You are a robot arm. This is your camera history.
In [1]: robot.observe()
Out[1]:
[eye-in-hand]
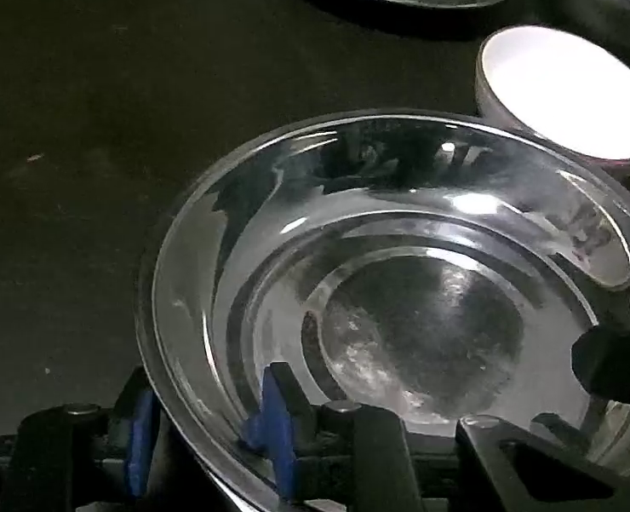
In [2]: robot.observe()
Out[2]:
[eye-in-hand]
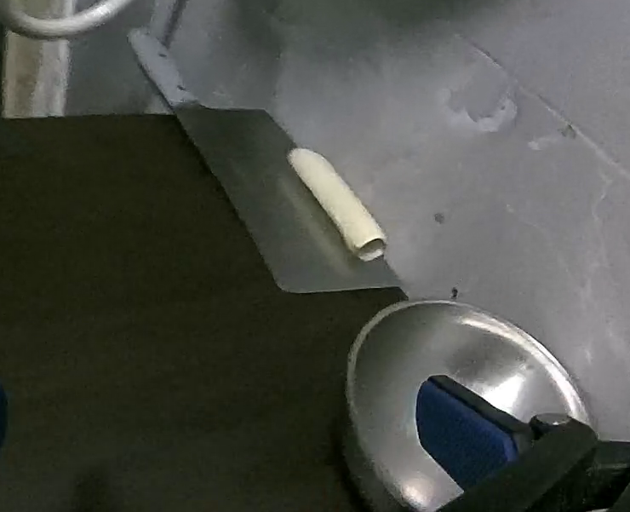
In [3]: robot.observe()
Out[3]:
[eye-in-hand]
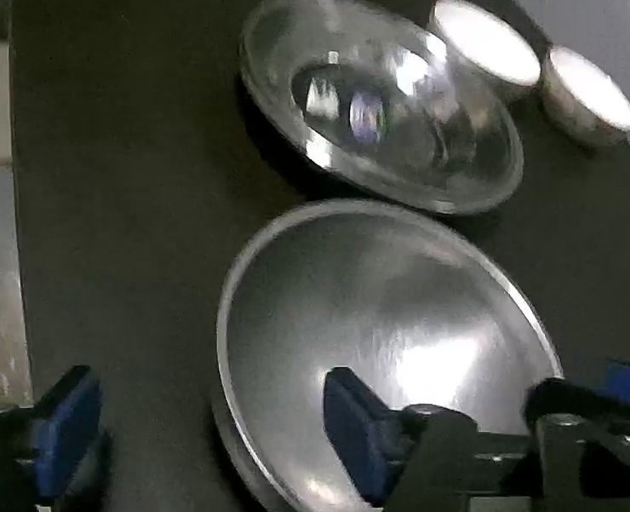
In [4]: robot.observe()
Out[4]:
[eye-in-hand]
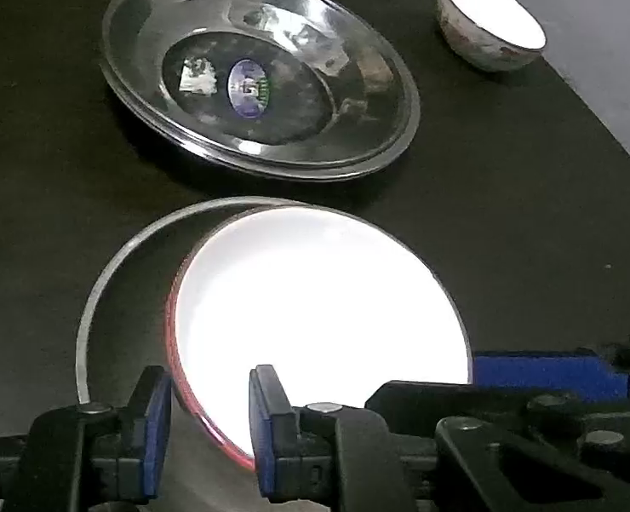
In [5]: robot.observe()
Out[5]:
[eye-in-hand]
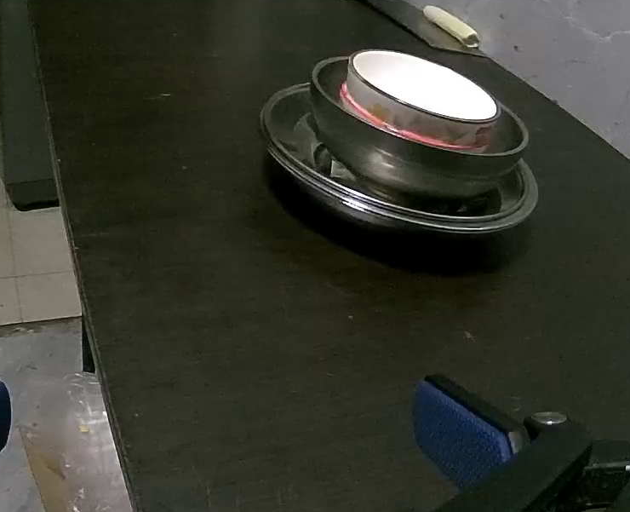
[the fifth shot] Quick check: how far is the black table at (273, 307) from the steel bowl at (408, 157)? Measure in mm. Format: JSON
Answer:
{"estimate_mm": 99}
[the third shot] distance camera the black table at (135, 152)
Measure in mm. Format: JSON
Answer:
{"estimate_mm": 270}
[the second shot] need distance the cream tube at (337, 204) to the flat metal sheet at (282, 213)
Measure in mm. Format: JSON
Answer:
{"estimate_mm": 34}
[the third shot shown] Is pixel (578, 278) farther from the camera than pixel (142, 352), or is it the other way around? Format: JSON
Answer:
{"estimate": "pixel (578, 278)"}
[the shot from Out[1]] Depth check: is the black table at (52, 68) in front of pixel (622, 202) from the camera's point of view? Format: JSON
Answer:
{"estimate": false}
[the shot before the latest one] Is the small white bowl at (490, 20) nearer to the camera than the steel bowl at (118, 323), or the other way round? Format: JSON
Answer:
{"estimate": "steel bowl"}
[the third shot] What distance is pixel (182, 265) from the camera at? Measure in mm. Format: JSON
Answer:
{"estimate_mm": 244}
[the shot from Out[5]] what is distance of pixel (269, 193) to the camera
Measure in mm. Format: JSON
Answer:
{"estimate_mm": 348}
